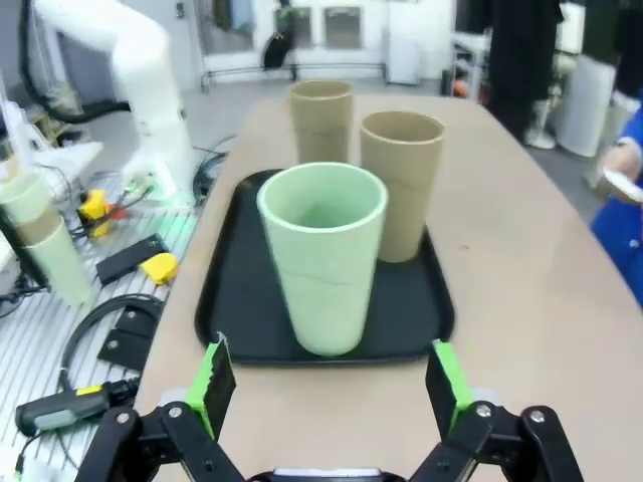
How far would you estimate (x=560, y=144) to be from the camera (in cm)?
262.7

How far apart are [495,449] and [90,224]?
82.0 centimetres

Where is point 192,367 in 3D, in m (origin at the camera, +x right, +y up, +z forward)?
(-0.127, -0.109, 0.327)

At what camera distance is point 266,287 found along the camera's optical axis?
398 millimetres

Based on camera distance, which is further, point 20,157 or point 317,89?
point 20,157

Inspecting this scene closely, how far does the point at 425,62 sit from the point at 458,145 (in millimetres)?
3702

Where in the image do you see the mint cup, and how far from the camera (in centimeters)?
(327, 256), 23.3 centimeters

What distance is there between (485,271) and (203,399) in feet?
1.26

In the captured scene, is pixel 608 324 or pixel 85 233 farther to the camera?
pixel 85 233

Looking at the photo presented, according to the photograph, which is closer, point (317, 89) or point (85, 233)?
point (317, 89)

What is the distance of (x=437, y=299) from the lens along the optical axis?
376 mm

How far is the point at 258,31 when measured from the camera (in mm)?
3408

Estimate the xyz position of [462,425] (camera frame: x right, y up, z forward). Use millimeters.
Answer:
(38, -47, 88)

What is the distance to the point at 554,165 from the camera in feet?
7.86

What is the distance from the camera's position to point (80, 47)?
131.48 inches

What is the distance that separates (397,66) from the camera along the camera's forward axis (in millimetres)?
3531

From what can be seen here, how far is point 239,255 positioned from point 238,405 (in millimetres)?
195

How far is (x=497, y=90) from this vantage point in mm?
1939
